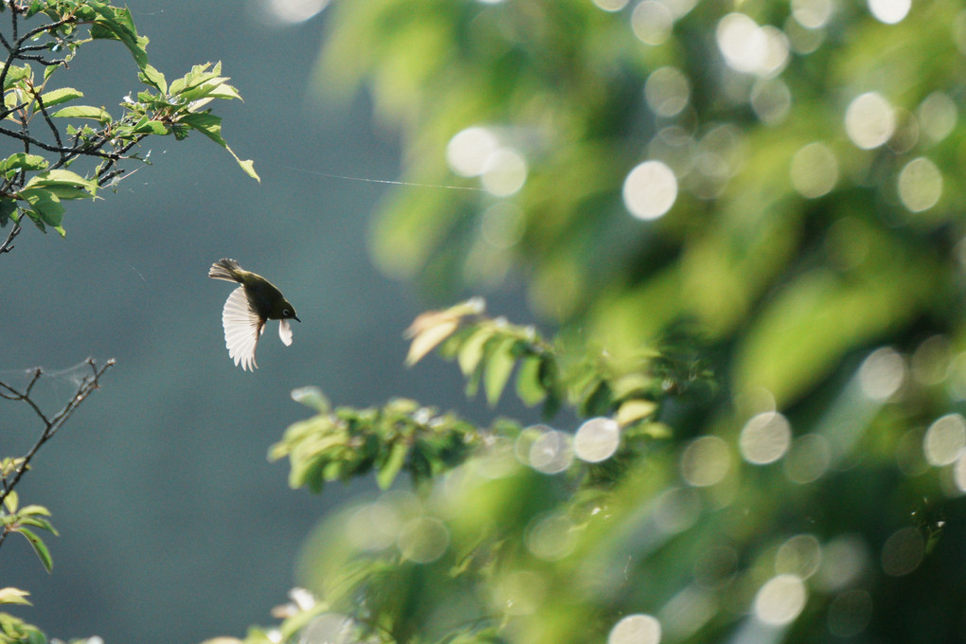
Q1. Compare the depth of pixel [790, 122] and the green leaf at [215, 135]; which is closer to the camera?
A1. pixel [790, 122]

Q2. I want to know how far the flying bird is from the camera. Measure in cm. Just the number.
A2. 83

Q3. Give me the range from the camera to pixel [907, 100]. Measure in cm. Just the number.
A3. 42

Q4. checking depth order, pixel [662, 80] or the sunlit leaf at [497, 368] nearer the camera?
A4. pixel [662, 80]

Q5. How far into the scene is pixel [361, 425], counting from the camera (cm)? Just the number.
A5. 107

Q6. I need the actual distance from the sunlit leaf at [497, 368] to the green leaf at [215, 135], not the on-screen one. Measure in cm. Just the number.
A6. 29

